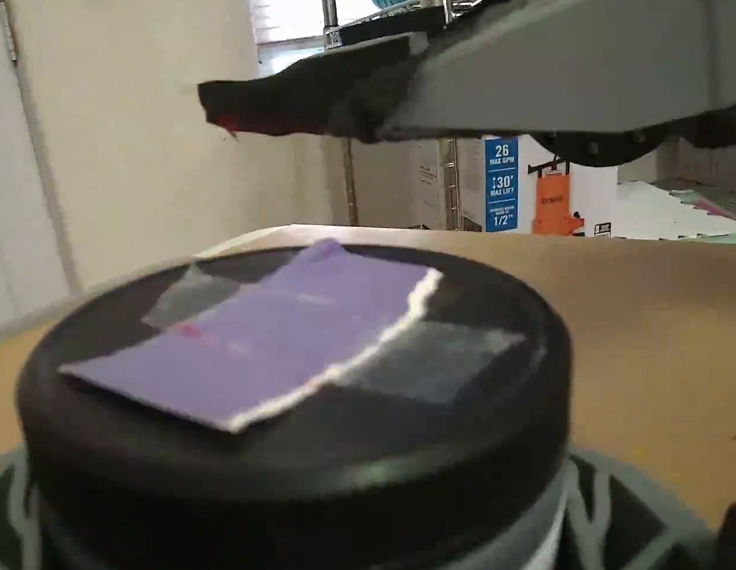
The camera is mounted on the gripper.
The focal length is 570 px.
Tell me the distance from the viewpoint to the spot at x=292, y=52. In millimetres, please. Around 1090 millimetres
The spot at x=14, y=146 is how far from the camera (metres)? Around 0.939 metres
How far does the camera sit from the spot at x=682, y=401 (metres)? Around 0.205 metres
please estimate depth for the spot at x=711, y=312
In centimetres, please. Around 27.2 centimetres
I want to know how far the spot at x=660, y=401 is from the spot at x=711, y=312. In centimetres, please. Around 9.4 centimetres
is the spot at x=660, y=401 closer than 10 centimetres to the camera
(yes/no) No
